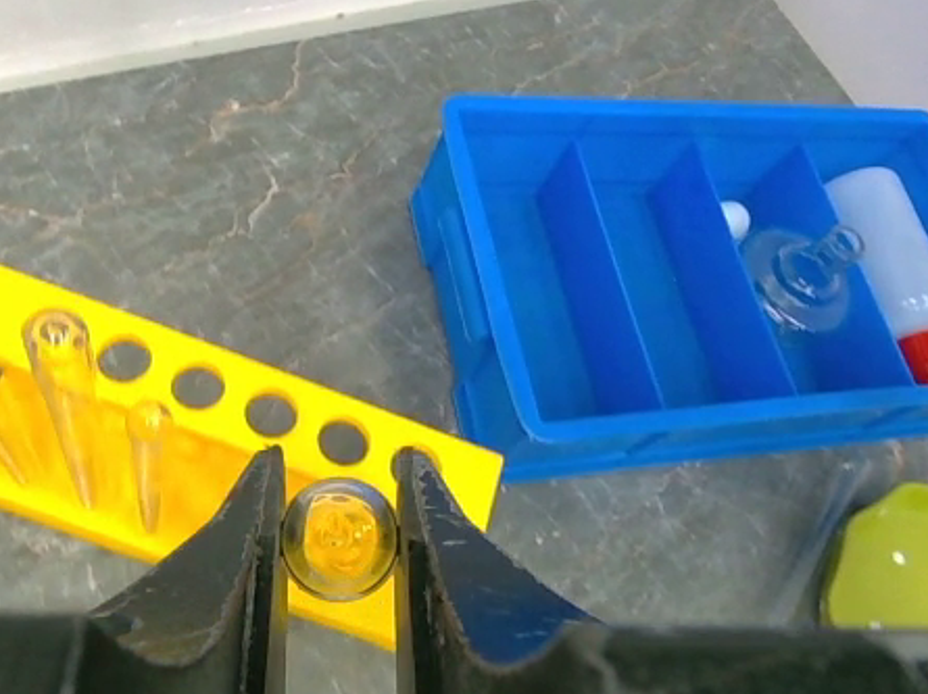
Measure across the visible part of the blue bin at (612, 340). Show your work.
Actual span ~ 20.6 cm
Opposite edges: (713, 105), (713, 457)
Span in the image = 457 - 105 = 352 px
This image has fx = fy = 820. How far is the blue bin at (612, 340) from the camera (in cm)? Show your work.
Distance from the camera = focal length * actual span / span in the image = 820 * 20.6 / 352 = 48.0 cm
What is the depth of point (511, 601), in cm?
8.2
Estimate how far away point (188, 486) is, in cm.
38.5
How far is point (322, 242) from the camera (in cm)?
48.3
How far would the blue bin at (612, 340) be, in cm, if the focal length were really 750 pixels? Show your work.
Distance from the camera = focal length * actual span / span in the image = 750 * 20.6 / 352 = 43.9 cm
